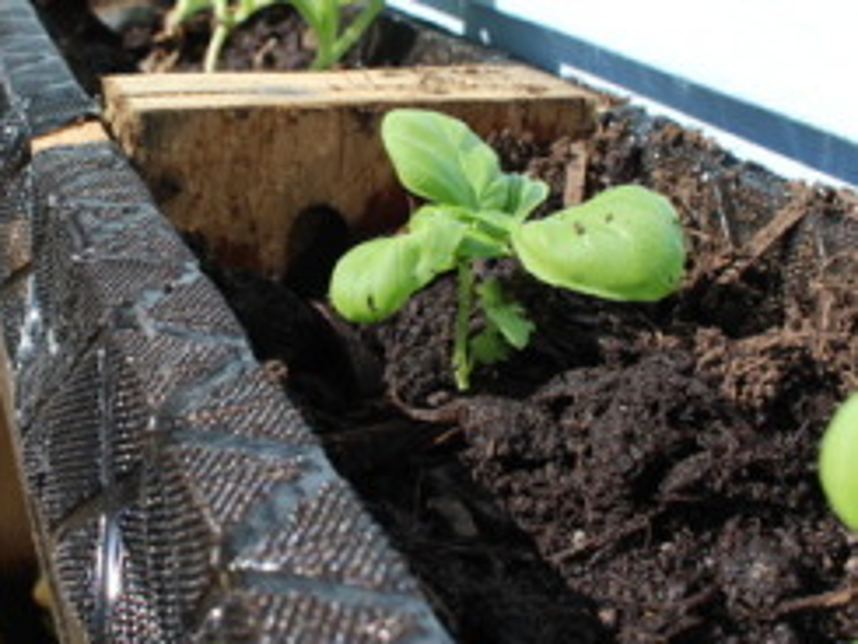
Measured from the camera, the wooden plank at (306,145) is 15.5 inches away.
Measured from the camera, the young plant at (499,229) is 12.1 inches away.
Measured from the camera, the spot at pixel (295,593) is 7.8 inches away.
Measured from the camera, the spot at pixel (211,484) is 8.7 inches away.
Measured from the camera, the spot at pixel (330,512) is 8.3 inches away.
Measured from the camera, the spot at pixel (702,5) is 15.5 inches away.
